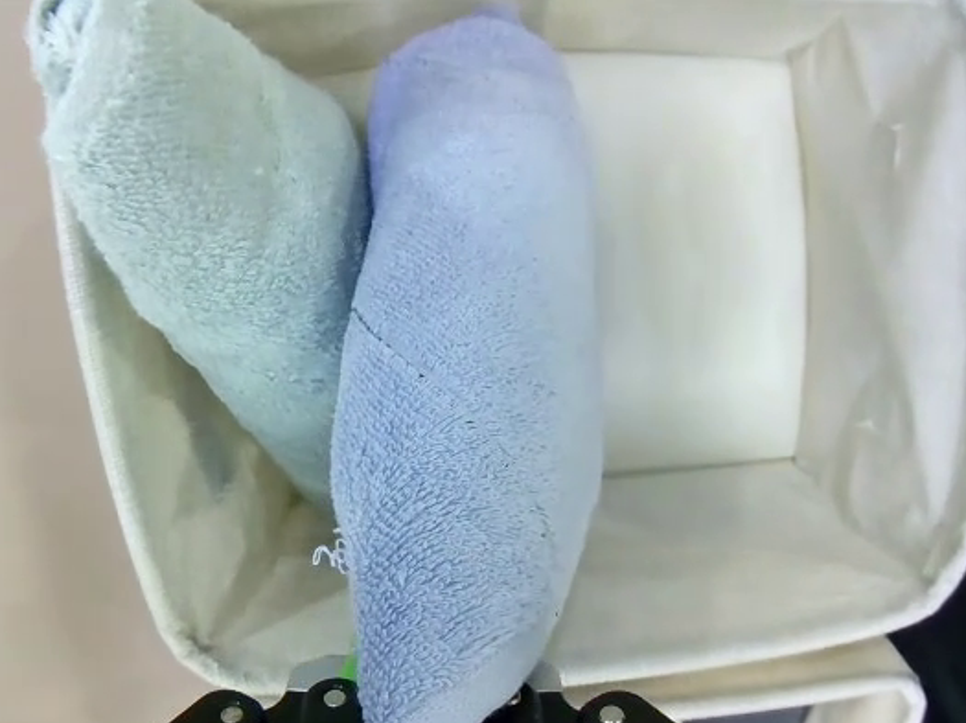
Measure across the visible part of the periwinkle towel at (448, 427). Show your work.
Actual span: about 5.3 cm
Endpoints: (335, 427), (600, 427)
Span in the image = 600 - 335 = 265 px
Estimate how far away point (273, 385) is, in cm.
20.4
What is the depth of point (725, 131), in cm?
25.4
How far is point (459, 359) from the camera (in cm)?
12.3
